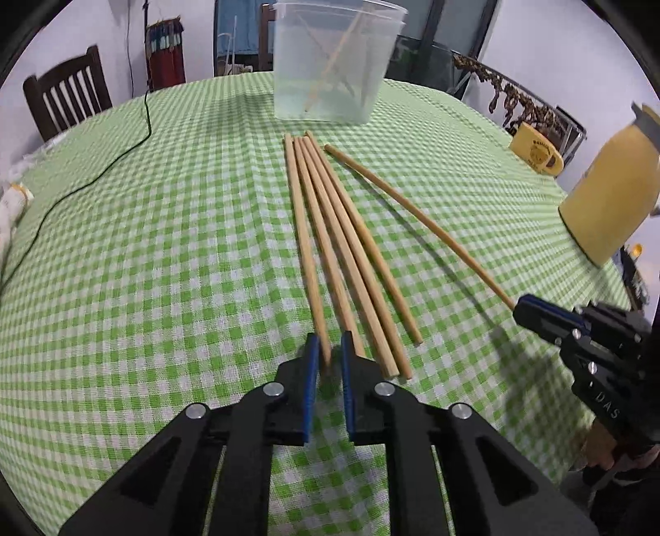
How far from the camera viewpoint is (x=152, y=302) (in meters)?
0.127

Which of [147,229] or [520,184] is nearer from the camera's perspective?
[147,229]

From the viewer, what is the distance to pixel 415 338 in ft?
0.458

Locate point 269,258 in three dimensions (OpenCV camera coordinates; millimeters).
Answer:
(-36, -13, 154)

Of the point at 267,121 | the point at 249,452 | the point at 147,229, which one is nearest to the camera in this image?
the point at 249,452

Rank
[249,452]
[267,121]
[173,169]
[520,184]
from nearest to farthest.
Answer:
[249,452] → [173,169] → [267,121] → [520,184]

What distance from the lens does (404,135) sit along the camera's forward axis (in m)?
0.291

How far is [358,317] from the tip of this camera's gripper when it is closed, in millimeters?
25

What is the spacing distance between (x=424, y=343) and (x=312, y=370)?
78 millimetres

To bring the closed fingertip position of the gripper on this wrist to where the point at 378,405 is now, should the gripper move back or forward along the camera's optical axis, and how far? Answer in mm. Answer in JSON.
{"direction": "back", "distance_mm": 55}

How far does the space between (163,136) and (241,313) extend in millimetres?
266

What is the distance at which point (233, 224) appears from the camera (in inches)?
6.56

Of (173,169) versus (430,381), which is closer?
(430,381)

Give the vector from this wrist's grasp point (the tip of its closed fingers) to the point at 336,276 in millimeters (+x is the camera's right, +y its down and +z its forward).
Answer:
(6, -36, 21)

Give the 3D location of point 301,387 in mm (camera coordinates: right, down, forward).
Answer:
(-9, 39, 85)

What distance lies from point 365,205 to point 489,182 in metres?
0.202

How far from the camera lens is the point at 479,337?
0.147 meters

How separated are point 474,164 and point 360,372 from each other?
1.109ft

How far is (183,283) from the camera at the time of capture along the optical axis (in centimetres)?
13.7

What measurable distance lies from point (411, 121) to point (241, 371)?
0.406 meters

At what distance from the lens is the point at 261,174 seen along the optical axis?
200 mm

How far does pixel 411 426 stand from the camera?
6.1cm

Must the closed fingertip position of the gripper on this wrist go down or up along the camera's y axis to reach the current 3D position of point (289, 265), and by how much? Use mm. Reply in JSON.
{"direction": "up", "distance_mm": 43}

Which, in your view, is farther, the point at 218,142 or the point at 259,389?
the point at 218,142

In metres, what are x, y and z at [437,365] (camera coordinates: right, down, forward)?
(0.065, 0.051, 0.133)

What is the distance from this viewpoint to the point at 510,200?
10.10 inches

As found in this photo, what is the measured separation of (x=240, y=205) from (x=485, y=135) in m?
0.510
